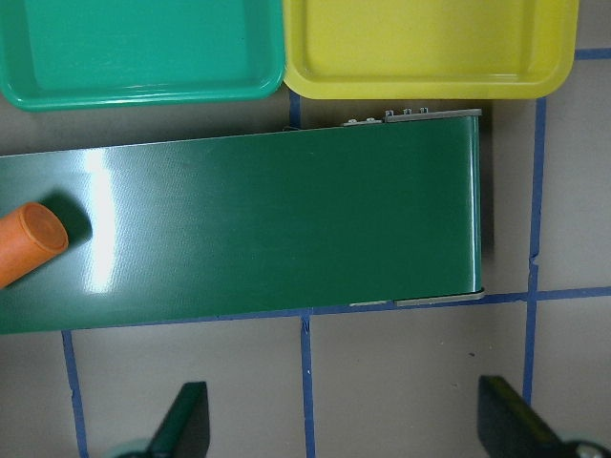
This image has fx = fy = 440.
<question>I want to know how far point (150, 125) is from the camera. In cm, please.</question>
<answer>Roughly 41.8 centimeters.</answer>
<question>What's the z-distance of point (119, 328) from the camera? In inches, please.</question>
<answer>Roughly 17.9 inches.</answer>
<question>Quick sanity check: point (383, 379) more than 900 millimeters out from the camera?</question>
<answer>No.</answer>
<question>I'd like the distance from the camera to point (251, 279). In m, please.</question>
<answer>Roughly 0.378 meters.</answer>
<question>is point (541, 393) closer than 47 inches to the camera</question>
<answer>Yes.</answer>
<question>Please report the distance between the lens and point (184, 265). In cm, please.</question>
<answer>Roughly 37.5 centimeters.</answer>
